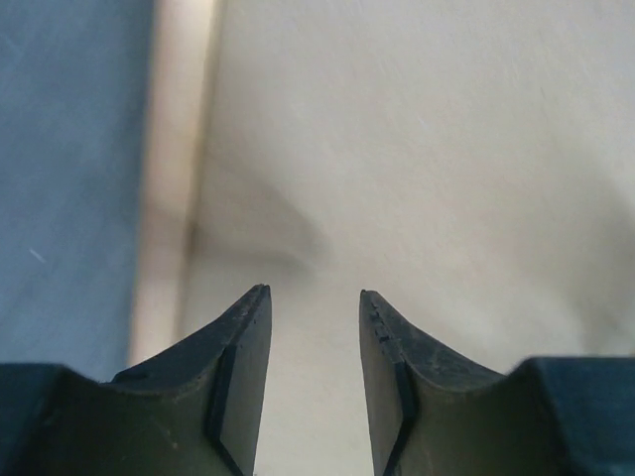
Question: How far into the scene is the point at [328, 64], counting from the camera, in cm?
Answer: 14.6 centimetres

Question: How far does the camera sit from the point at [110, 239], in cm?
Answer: 15.0 centimetres

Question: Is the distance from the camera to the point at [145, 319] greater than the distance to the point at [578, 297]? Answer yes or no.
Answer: no

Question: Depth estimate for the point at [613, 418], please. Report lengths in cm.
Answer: 3.1 centimetres

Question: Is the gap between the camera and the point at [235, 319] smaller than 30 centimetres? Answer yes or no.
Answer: yes

